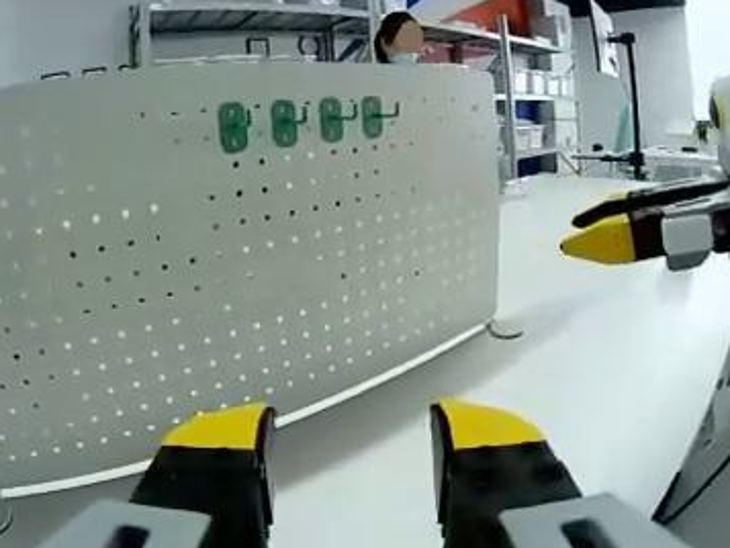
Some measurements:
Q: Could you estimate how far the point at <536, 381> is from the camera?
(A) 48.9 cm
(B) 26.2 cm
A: A
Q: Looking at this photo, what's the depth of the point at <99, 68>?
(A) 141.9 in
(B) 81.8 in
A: B
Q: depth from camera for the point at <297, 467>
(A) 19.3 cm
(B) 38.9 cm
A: B
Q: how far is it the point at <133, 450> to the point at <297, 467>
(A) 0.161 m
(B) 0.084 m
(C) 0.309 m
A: A
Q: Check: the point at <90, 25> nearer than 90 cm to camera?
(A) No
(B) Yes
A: A
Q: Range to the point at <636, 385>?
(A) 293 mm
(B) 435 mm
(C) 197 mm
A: B
